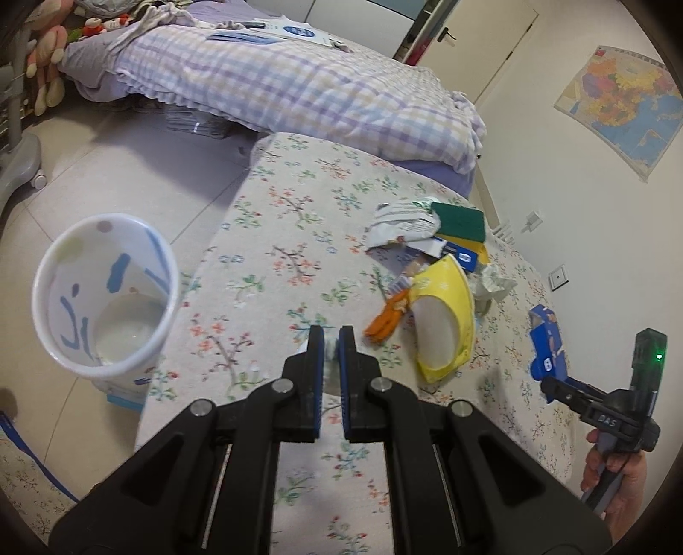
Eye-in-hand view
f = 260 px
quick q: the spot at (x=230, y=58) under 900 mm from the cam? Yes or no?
Yes.
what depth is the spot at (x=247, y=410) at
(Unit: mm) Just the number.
60
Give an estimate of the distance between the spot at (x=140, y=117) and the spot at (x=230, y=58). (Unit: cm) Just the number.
65.7
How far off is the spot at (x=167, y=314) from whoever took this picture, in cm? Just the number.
20.5
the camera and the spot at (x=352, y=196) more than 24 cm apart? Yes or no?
Yes.
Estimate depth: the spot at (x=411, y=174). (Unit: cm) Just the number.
43.9
